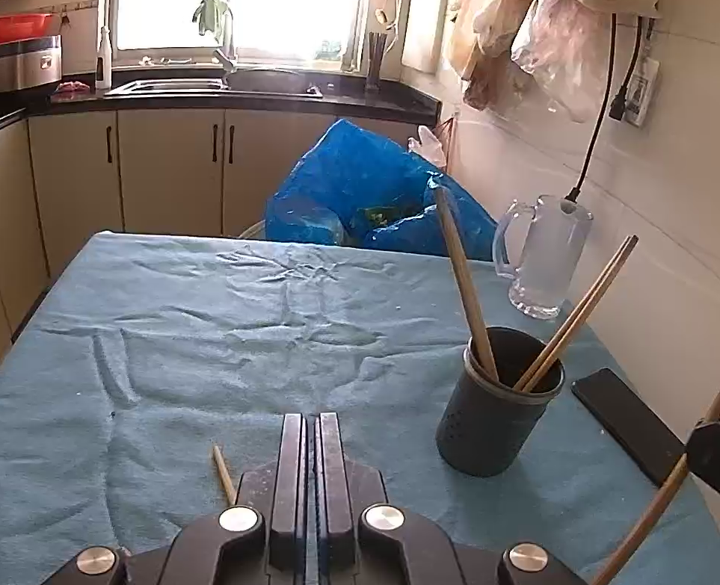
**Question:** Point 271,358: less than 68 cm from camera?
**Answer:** yes

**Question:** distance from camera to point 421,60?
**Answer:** It's roughly 153.6 cm from the lens.

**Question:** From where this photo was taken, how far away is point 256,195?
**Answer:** Maybe 152.8 cm.

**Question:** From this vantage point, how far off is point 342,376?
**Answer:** Estimated at 43.1 cm.

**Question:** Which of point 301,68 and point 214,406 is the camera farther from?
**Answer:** Point 301,68, by depth.

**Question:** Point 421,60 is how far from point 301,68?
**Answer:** Approximately 60.5 cm.

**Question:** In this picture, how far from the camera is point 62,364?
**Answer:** I'd say 36.3 cm.

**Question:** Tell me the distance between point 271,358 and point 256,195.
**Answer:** Close to 119.3 cm.

